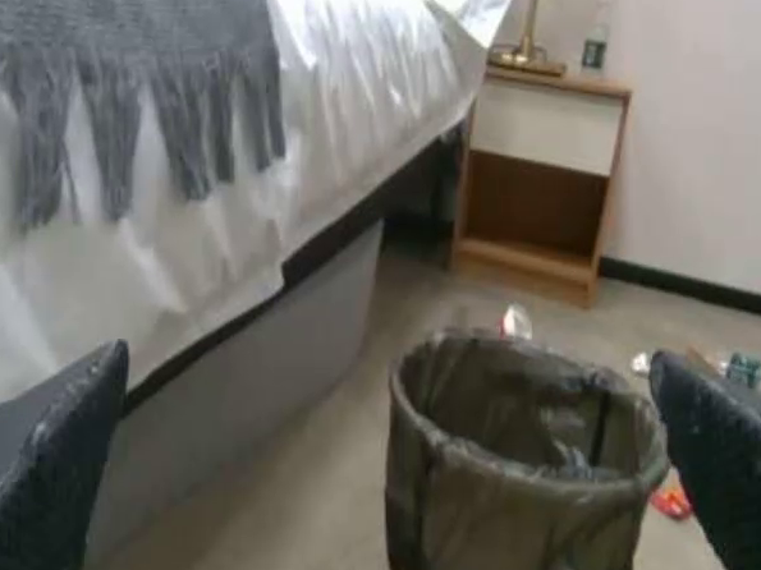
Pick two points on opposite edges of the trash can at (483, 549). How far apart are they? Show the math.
Actual span ≈ 19.9 cm
Edge pixels: (387, 546), (631, 556)
Apparent span = √((631 − 387)² + (556 − 546)²) = 244 px
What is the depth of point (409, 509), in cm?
53.7
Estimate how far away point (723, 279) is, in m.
1.782
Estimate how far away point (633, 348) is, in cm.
147.3
